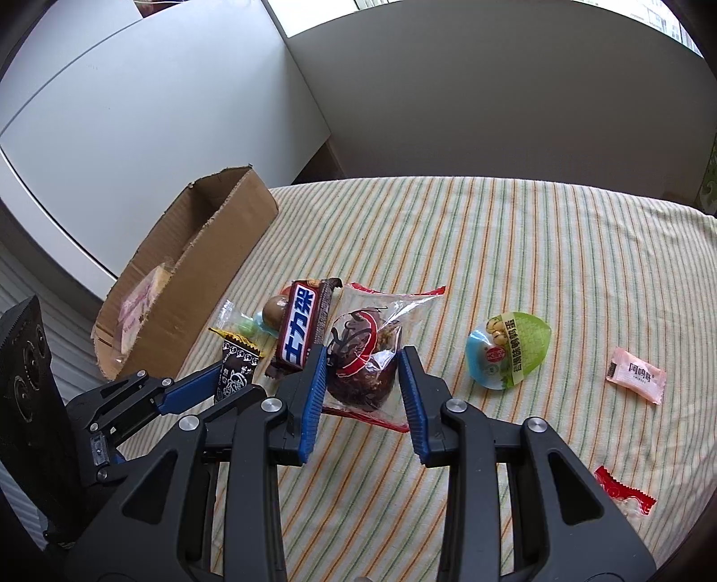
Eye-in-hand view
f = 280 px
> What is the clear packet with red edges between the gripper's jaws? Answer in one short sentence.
It is a clear plastic packet of dark brown food with a red and black printed design.
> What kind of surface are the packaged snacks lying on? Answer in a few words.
A striped cloth
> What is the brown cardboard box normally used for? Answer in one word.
Storage
> How far would I have to move to get from the green-blue quail egg pack at (508, 349) to the spot at pixel (334, 445) in a straight line in cm? Answer in JSON.
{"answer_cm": 10.9}
